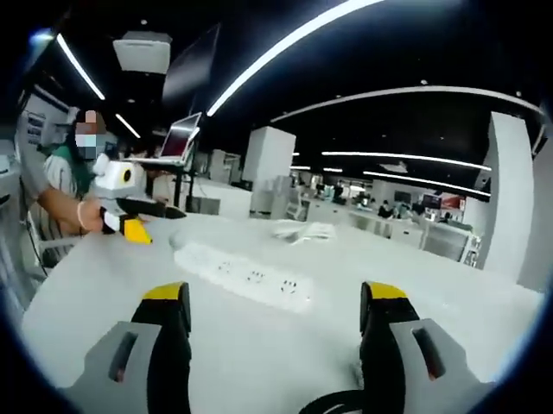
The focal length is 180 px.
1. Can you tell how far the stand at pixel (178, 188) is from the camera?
0.889 meters
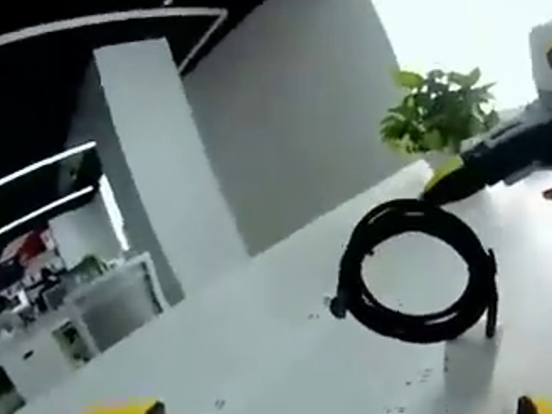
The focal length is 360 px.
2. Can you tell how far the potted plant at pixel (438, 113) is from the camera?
0.848 meters
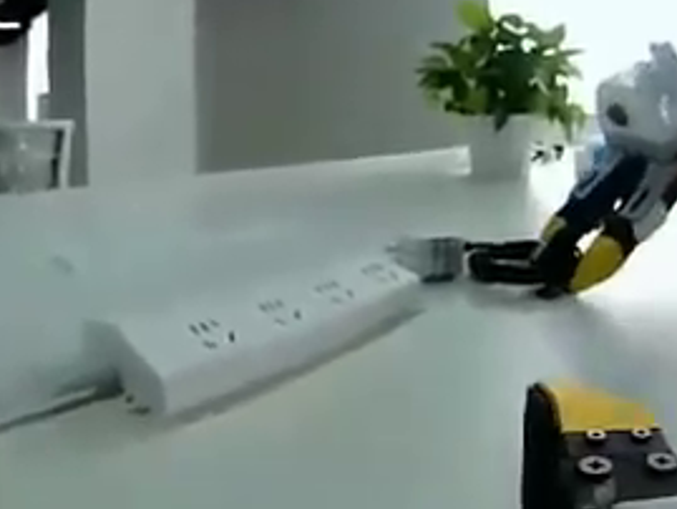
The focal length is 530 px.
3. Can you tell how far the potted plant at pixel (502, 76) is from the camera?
0.983 meters
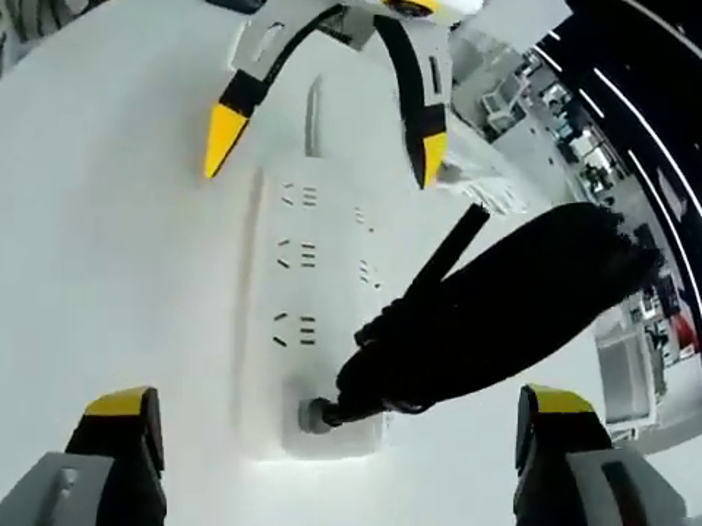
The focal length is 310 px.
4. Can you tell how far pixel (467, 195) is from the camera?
0.424 meters
